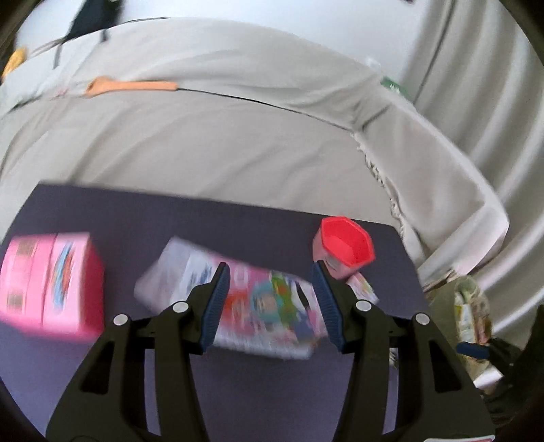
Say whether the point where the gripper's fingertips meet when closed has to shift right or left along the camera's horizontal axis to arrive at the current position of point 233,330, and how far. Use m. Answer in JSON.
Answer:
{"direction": "left", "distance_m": 0.026}

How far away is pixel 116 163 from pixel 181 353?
1.130ft

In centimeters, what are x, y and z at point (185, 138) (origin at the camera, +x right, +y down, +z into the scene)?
(-16.3, -15.1, 35.8)

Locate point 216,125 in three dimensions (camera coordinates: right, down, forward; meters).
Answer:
(-0.119, -0.202, 0.419)

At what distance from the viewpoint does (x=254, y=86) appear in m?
0.61

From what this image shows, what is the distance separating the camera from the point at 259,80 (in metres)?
0.59

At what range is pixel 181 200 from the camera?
0.22 metres

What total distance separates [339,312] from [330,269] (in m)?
0.14

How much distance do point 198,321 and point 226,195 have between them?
0.24 meters

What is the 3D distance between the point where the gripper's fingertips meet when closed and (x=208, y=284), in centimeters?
4.5

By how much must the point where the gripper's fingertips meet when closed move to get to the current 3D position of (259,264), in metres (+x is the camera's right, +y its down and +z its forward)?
(-0.010, 0.011, 0.068)

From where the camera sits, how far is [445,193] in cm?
31.9

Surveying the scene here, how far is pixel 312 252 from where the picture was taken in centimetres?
22.6

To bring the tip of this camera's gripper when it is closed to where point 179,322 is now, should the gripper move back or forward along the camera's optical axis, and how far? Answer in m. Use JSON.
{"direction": "back", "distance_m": 0.062}

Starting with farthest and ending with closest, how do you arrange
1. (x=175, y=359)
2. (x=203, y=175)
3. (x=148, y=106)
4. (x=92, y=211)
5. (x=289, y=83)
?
(x=289, y=83)
(x=148, y=106)
(x=203, y=175)
(x=92, y=211)
(x=175, y=359)

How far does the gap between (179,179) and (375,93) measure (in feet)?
2.33

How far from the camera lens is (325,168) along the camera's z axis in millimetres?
425

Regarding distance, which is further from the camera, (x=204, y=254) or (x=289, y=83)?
(x=289, y=83)

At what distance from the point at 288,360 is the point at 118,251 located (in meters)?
0.18

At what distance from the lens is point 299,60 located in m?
0.56

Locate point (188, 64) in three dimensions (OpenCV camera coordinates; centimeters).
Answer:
(-27.5, -51.3, 52.4)

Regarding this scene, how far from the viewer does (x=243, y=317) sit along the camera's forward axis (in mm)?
138

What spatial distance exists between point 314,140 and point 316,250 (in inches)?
14.52

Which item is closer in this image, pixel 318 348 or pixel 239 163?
pixel 318 348

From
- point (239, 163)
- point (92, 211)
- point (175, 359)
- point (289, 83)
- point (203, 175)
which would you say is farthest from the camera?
point (289, 83)

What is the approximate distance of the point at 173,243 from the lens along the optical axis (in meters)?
0.18

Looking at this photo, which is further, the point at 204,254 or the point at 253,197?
the point at 253,197
